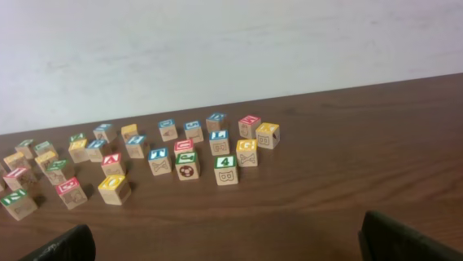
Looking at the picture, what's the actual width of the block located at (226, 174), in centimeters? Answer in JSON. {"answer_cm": 3.0}
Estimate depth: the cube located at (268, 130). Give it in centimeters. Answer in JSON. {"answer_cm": 42.4}
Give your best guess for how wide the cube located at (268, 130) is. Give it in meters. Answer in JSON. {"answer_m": 0.038}
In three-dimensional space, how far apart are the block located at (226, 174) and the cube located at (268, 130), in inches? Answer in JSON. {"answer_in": 4.3}
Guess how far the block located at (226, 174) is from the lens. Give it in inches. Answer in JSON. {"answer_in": 14.5}
